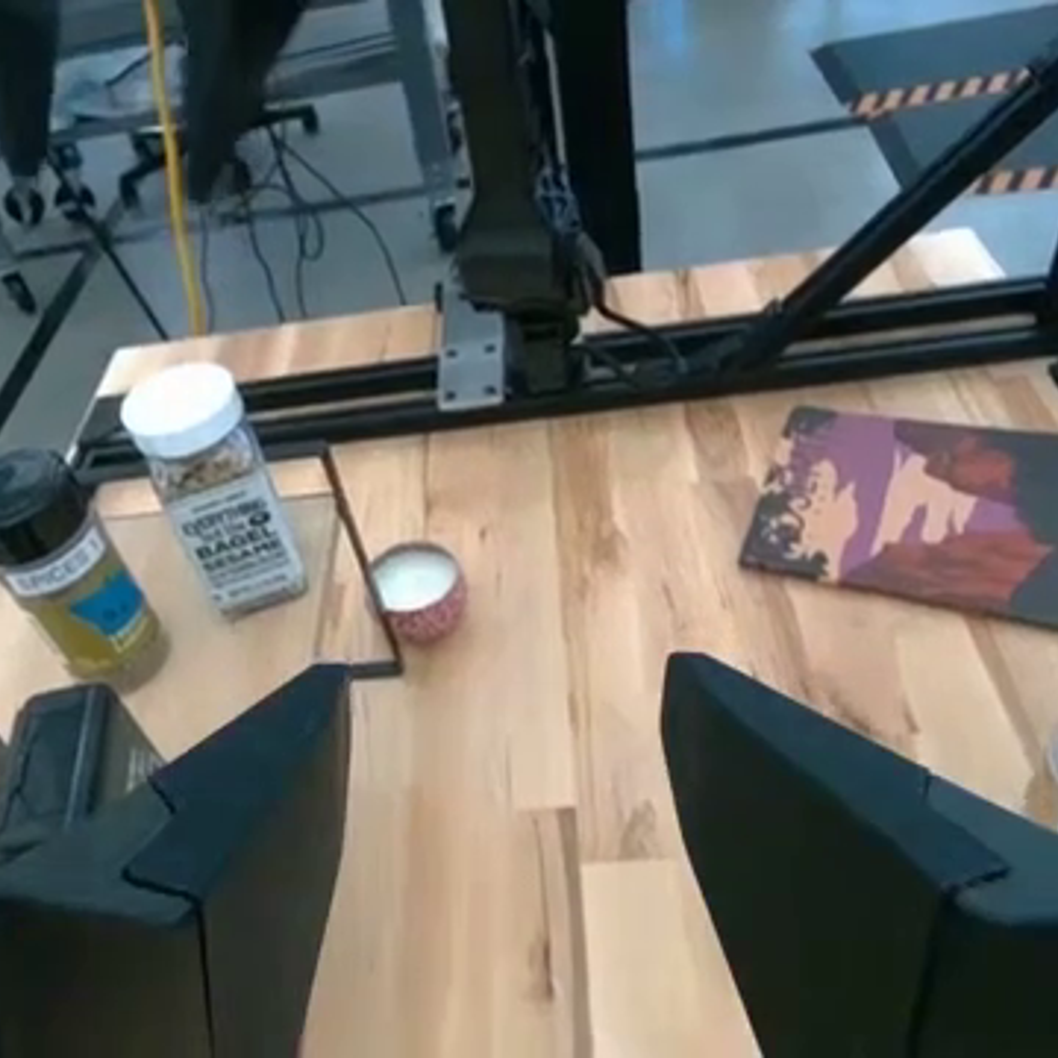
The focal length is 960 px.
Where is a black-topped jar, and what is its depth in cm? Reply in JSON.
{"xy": [22, 504], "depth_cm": 34.7}
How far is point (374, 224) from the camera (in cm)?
254.6
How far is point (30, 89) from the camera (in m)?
0.31
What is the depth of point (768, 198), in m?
2.32
